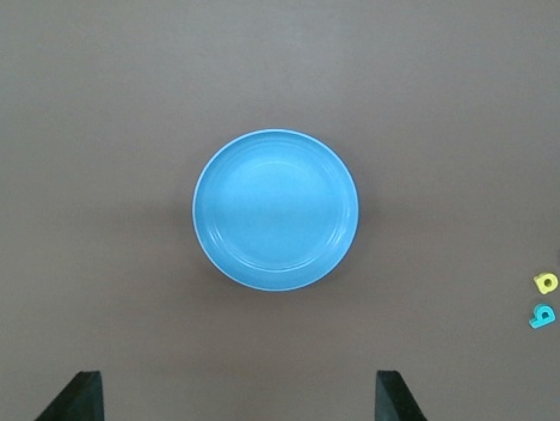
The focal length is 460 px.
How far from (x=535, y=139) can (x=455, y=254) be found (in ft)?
0.553

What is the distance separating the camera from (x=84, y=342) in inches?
23.88

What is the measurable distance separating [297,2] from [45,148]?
0.348 meters

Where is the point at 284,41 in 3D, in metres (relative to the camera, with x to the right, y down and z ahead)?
(0.005, -0.197, 0.536)

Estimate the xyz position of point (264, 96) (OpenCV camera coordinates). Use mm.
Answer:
(-19, -135, 548)

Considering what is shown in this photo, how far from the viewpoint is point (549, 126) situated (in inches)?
22.08

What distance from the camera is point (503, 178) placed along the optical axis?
57.3 centimetres

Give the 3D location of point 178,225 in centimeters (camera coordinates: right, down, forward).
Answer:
(-12.7, 1.9, 57.7)

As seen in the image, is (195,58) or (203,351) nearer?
(195,58)

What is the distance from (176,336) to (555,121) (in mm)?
545

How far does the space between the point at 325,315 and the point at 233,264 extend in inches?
5.47

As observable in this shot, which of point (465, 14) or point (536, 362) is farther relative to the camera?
point (536, 362)

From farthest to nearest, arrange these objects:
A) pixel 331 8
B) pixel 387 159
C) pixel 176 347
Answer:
pixel 176 347 > pixel 387 159 > pixel 331 8

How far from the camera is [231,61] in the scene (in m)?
0.539

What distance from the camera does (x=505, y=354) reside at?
621 mm

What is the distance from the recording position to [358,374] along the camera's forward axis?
2.042 ft

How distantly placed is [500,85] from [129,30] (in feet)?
1.449

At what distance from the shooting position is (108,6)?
524mm

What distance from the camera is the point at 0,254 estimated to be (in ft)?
1.904

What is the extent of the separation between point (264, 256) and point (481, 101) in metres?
0.322

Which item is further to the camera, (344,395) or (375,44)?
(344,395)

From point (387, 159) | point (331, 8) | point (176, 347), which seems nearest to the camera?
point (331, 8)

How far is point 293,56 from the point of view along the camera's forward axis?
1.770 feet
